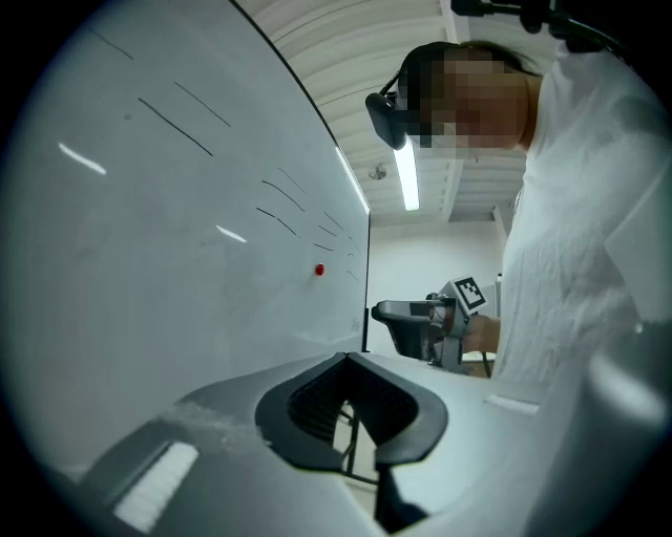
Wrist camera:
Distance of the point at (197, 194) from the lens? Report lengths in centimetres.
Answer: roughly 14.6 centimetres
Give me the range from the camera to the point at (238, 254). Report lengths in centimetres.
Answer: roughly 20.3 centimetres
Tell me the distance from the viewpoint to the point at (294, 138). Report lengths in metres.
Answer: roughly 0.302 metres
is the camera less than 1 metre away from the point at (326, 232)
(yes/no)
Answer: yes
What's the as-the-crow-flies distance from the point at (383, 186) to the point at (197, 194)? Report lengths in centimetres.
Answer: roughly 249.0 centimetres
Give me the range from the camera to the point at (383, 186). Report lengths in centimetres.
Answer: roughly 218.3 centimetres
